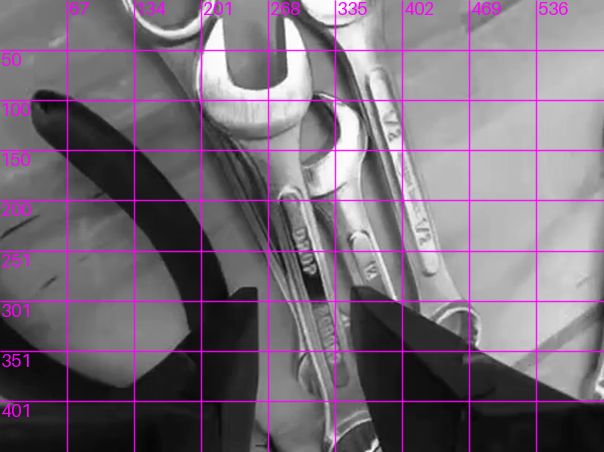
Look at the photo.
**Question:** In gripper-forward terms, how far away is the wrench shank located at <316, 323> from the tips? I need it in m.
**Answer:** Still 0.009 m.

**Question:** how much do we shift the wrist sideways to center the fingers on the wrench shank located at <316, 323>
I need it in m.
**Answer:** I'd say 0.005 m to the right.

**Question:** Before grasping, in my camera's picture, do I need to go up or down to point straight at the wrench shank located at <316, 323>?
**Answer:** Direction: down.

